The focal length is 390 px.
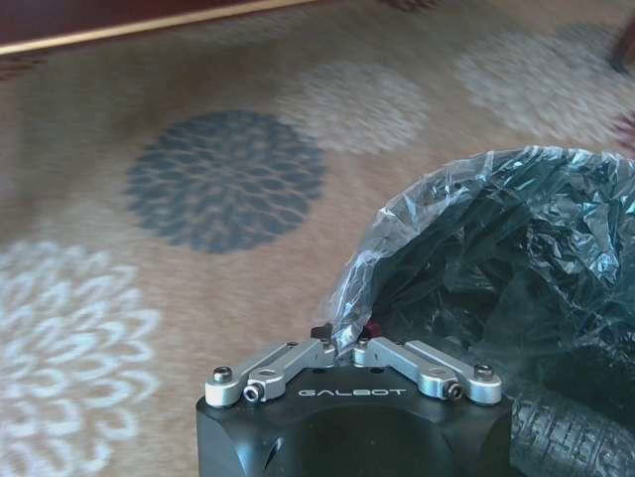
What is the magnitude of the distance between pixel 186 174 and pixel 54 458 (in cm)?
47.9

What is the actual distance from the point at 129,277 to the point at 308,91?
562 mm

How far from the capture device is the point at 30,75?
89.7cm

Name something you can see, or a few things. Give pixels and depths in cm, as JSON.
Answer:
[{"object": "liner", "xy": [417, 213], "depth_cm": 18.7}]

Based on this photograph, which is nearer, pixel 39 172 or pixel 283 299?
pixel 283 299

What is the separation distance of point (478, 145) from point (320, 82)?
386 millimetres

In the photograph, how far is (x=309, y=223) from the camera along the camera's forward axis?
26.88 inches

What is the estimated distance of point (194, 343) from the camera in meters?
0.555

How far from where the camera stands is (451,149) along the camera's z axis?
80.2 centimetres

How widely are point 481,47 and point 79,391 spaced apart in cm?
116.1

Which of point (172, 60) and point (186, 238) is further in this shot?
point (172, 60)

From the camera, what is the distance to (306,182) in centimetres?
73.6

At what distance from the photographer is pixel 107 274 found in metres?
0.612

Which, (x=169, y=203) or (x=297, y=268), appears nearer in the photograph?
(x=297, y=268)

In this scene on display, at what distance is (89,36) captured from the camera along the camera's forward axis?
0.436 metres

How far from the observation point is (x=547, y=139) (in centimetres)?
82.9

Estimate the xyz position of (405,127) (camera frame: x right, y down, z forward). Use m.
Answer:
(0.184, -0.249, 0.836)

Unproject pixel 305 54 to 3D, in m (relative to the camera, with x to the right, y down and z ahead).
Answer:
(-0.036, -0.479, 0.983)
